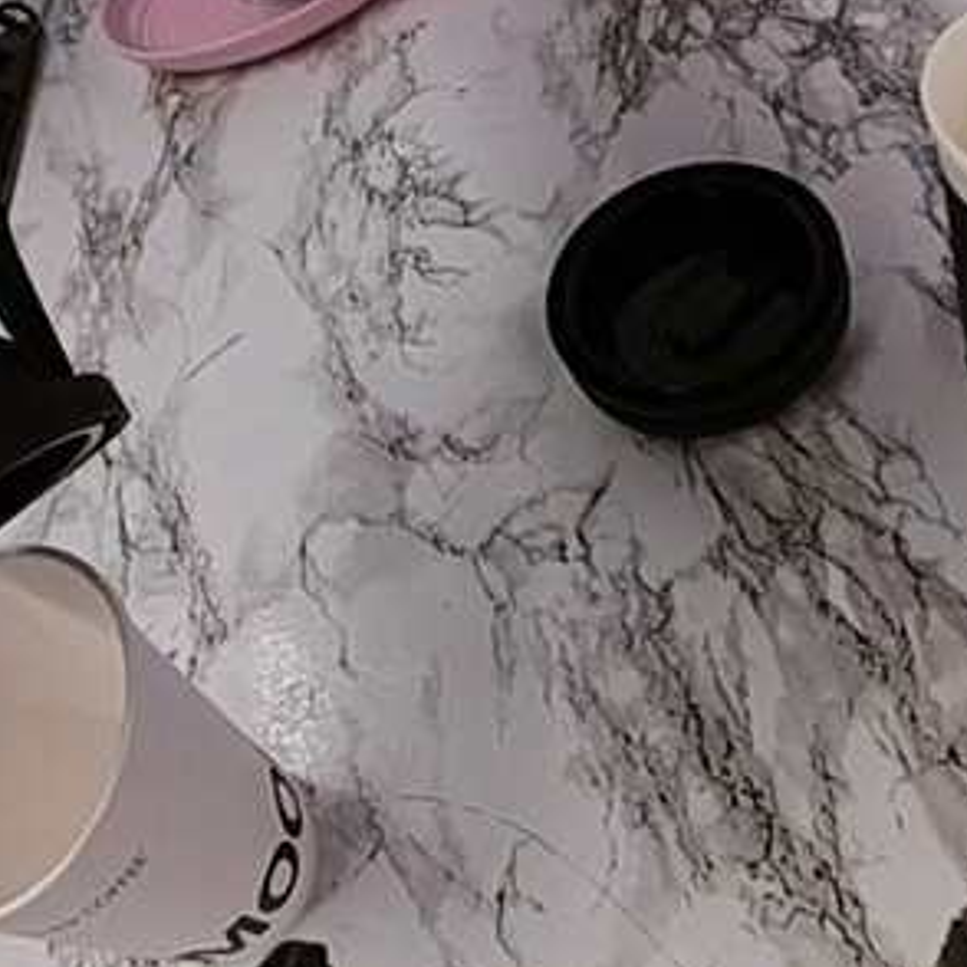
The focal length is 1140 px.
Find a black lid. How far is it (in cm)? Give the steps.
Position in the image: (702, 287)
Opposite edges: (556, 349), (843, 253)
Apparent size = √((843 - 556)² + (349 - 253)²) = 303 px
Actual size ≈ 8.8 cm
Distance from the camera = focal length × actual size / apparent size = 1140 × 8.8 / 303 = 33.1 cm
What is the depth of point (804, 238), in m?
0.330
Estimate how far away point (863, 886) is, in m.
0.257
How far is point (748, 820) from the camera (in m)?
0.273
